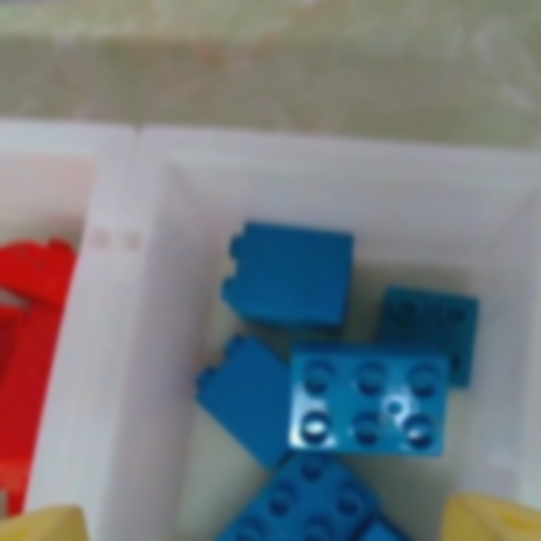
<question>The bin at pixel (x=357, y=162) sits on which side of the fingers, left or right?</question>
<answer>right</answer>
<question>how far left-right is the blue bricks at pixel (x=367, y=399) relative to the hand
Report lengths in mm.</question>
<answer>34mm to the right</answer>
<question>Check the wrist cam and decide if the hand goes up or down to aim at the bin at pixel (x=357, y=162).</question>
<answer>up</answer>
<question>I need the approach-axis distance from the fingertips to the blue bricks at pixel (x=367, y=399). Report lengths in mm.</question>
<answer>approx. 77mm</answer>
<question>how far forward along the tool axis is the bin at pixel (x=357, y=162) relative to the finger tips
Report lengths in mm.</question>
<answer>approx. 84mm</answer>
